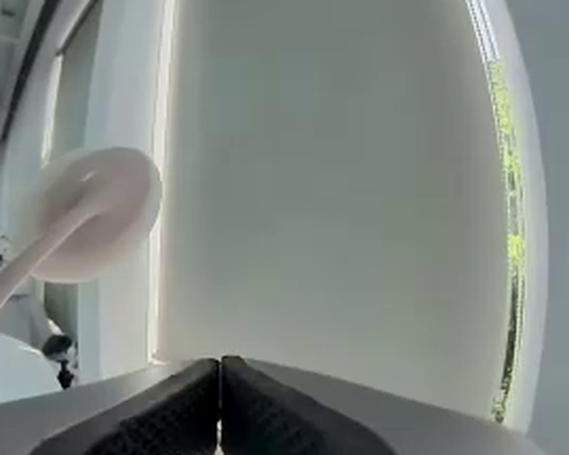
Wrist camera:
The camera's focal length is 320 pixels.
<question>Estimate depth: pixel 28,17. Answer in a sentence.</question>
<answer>The estimated depth of pixel 28,17 from the camera is 1617 mm.</answer>
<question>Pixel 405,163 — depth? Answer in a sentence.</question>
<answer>Pixel 405,163 appears at a camera distance of 471 mm.</answer>
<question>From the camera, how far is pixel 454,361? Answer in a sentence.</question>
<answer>The distance from the camera to pixel 454,361 comes out to 424 mm.</answer>
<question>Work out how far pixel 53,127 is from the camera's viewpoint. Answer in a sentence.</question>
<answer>Seen from the camera, pixel 53,127 lies at a depth of 1936 mm.</answer>
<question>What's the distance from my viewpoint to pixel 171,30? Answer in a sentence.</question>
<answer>The distance from the camera to pixel 171,30 comes out to 867 mm.</answer>
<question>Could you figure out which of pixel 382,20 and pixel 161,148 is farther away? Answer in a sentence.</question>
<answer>Between pixel 382,20 and pixel 161,148, the one lying at greater depth is pixel 161,148.</answer>
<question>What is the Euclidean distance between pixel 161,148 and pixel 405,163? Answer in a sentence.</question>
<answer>Going straight from pixel 161,148 to pixel 405,163 covers 685 mm.</answer>
